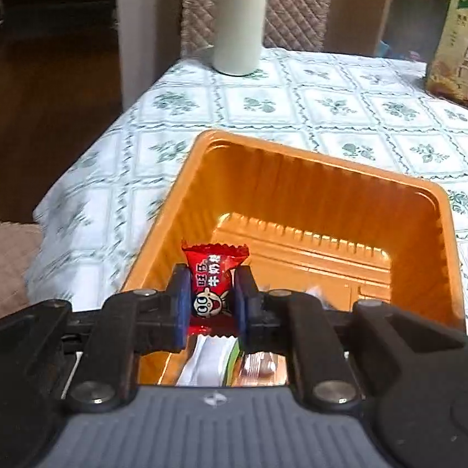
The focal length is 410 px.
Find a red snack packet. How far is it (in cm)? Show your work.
Position in the image: (211, 261)
Endpoints: (213, 334), (215, 243)
Apparent size = √((215 - 213)² + (334 - 243)²) = 91 px
Real size ≈ 3.2 cm
Depth = focal length · real size / apparent size = 410 · 3.2 / 91 = 14.4 cm
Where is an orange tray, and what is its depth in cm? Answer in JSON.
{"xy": [355, 231], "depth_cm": 33.6}
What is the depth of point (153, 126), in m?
0.451
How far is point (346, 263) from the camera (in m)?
0.325
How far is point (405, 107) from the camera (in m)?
0.527
